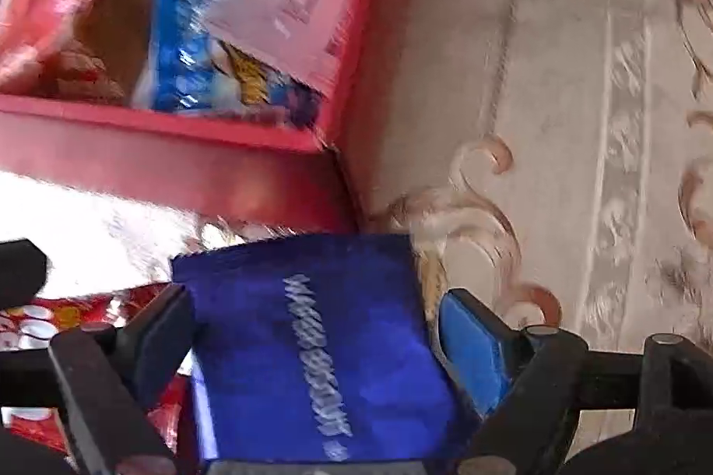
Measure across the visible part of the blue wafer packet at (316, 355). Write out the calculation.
Physical size ~ 5.5 cm
Opposite edges: (196, 375), (426, 337)
Size in pixels = sqrt((426 - 196)**2 + (375 - 337)**2) = 233 px
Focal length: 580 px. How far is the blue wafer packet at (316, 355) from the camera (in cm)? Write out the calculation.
Distance = focal length * physical size / size in pixels = 580 * 5.5 / 233 = 13.7 cm
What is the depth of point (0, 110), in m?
0.165
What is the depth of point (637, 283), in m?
0.167
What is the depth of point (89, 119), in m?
0.154
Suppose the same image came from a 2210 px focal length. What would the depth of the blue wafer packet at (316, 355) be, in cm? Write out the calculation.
Distance = focal length * physical size / size in pixels = 2210 * 5.5 / 233 = 52.2 cm
